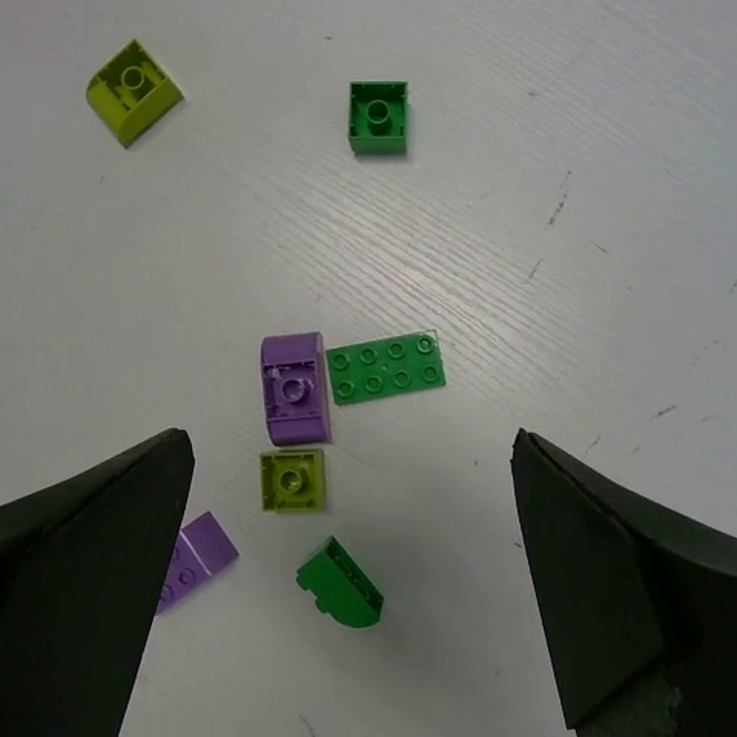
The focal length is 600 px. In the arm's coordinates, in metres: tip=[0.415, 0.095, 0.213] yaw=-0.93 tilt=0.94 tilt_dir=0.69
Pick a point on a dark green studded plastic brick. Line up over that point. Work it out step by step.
Dark green studded plastic brick: at (401, 364)
Where the gripper would land: (391, 424)
Offset right in the picture: about 0.007 m
Offset up in the picture: about 0.034 m
Picture right, in the arm's axes = (cos(yaw), sin(yaw)) = (cos(-0.93), sin(-0.93)) = (0.598, -0.802)
Picture up, in the arm's axes = (-sin(yaw), cos(yaw)) = (0.802, 0.598)
Move = offset right * picture right + offset up * picture up = 0.007 * (0.598, -0.802) + 0.034 * (0.802, 0.598) = (0.031, 0.015) m
Target = tip + move = (0.415, 0.095) + (0.031, 0.015) = (0.446, 0.110) m
Distance to move = sqrt(0.031^2 + 0.015^2) = 0.034 m
Lined up to begin with (within 0.02 m)? 0.034 >= 0.02, so no
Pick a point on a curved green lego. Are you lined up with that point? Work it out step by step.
Curved green lego: at (132, 91)
Where the gripper would land: (391, 424)
Offset right in the picture: about -0.146 m
Offset up in the picture: about 0.187 m
Picture right, in the arm's axes = (cos(yaw), sin(yaw)) = (cos(-0.93), sin(-0.93)) = (0.598, -0.802)
Picture up, in the arm's axes = (-sin(yaw), cos(yaw)) = (0.802, 0.598)
Move = offset right * picture right + offset up * picture up = -0.146 * (0.598, -0.802) + 0.187 * (0.802, 0.598) = (0.063, 0.229) m
Target = tip + move = (0.415, 0.095) + (0.063, 0.229) = (0.478, 0.324) m
Distance to move = sqrt(0.063^2 + 0.229^2) = 0.238 m
Lined up (within 0.02 m)? 0.238 >= 0.02, so no
